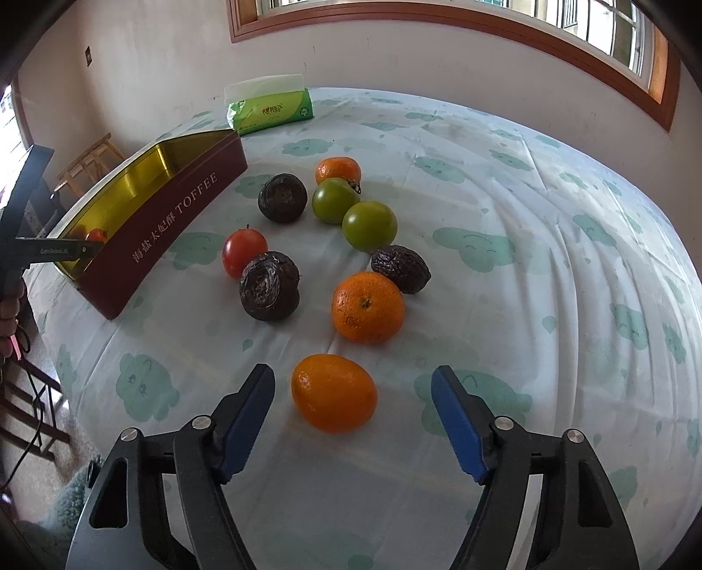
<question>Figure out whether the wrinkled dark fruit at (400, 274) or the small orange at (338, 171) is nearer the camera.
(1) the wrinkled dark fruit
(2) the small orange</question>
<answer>(1) the wrinkled dark fruit</answer>
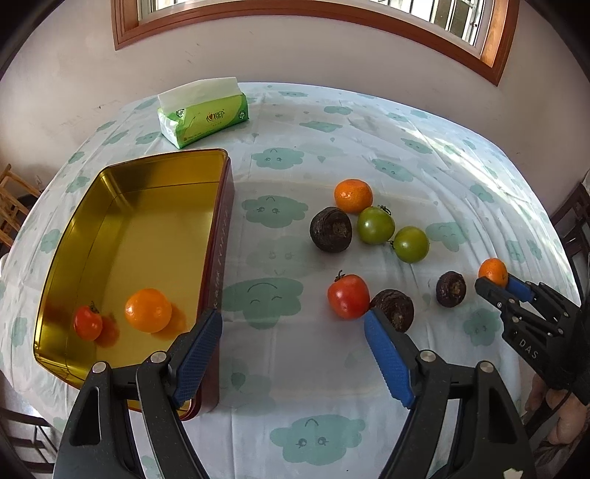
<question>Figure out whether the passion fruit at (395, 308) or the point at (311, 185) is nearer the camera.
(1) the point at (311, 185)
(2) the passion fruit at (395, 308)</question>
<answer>(2) the passion fruit at (395, 308)</answer>
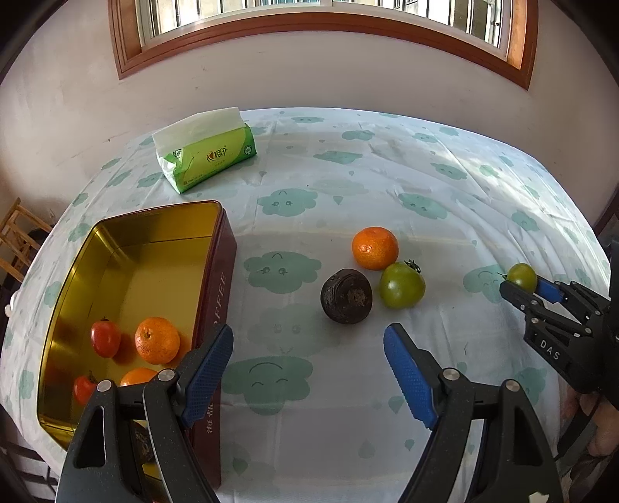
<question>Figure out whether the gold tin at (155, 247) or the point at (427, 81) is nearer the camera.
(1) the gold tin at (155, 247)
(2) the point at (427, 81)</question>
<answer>(1) the gold tin at (155, 247)</answer>
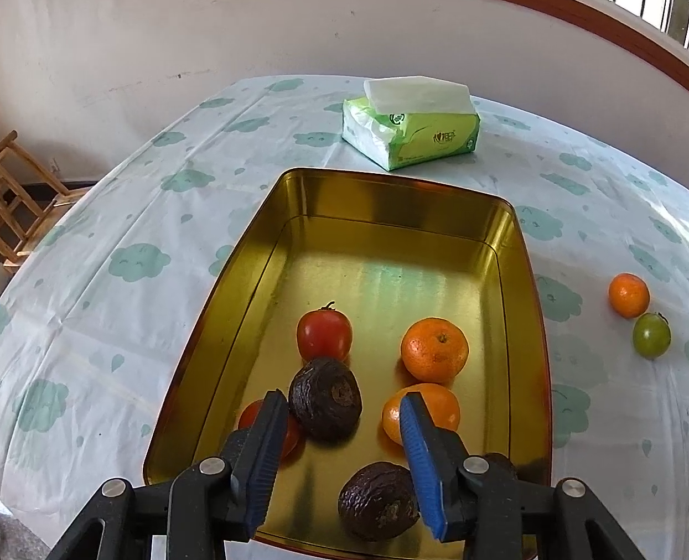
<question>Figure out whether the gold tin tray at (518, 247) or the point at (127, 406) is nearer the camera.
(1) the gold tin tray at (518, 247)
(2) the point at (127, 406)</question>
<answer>(2) the point at (127, 406)</answer>
